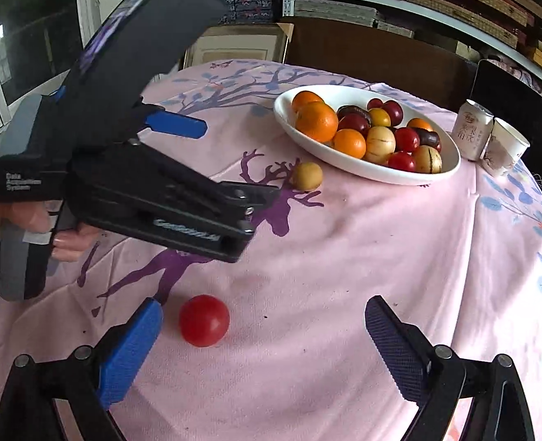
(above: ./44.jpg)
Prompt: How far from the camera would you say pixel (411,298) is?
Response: 15.9 cm

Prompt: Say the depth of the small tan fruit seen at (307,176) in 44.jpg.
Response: 22.1 cm

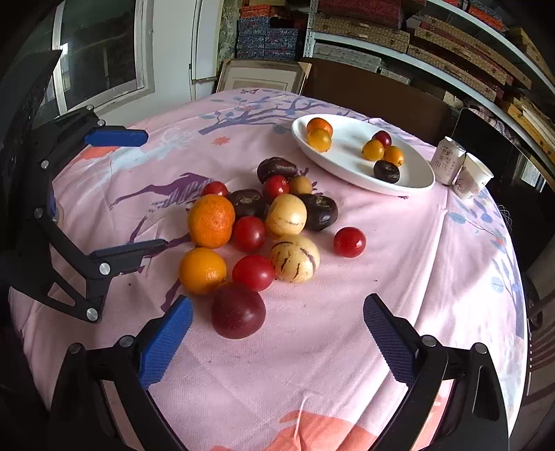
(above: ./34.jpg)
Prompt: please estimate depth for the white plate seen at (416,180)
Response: 28.8 cm

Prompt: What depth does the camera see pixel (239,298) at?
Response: 12.6 cm

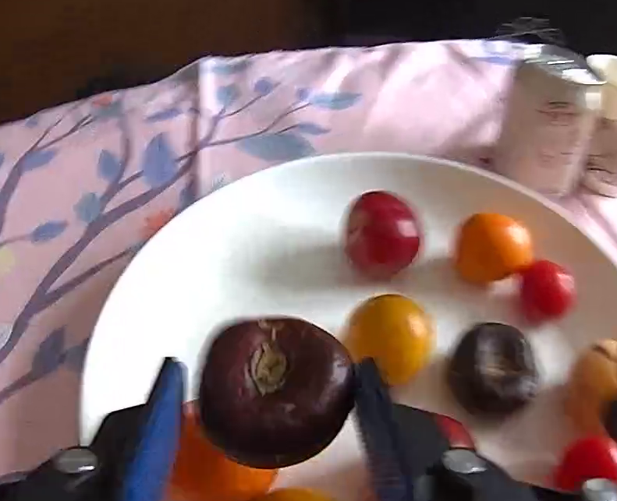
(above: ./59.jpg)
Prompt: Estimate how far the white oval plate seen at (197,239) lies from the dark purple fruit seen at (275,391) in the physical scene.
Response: 13.4 cm

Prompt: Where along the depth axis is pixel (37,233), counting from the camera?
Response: 26.7 cm

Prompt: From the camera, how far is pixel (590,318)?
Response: 21.0 cm

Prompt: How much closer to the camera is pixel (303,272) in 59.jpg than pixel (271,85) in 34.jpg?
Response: 82.9 cm

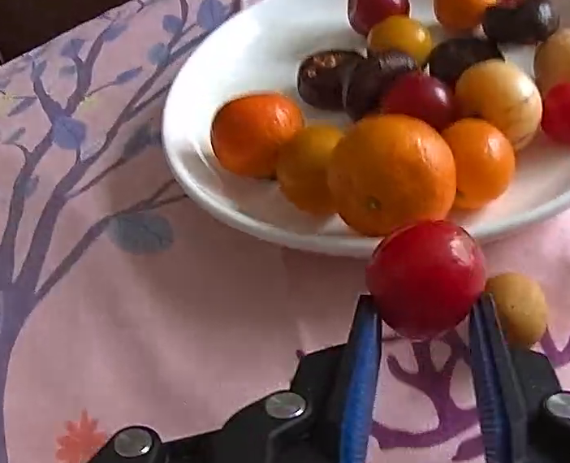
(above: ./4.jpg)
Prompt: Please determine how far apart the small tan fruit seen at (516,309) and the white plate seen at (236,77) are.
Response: 21.6 cm

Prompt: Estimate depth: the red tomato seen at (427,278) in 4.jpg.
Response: 10.9 cm

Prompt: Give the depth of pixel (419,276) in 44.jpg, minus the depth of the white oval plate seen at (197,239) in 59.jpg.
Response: -5.5 cm

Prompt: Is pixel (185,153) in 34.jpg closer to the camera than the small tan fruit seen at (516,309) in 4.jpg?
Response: nope

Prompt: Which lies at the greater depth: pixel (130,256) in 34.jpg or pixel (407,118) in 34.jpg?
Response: pixel (407,118) in 34.jpg

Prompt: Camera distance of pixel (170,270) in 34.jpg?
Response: 16.7 cm

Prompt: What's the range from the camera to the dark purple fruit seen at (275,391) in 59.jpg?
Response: 10.7 cm

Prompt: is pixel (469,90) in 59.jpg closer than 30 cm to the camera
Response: nope

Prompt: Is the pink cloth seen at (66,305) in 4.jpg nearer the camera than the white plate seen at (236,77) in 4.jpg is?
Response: yep

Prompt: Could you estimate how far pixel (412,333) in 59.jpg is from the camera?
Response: 18.1 cm

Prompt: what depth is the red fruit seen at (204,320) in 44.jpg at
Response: 12.8 cm

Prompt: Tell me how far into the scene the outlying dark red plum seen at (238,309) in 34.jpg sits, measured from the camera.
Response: 12.2 cm

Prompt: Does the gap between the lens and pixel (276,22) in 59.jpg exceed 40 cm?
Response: yep

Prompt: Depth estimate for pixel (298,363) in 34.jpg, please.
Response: 12.8 cm

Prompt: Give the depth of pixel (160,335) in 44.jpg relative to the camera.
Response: 13.8 cm

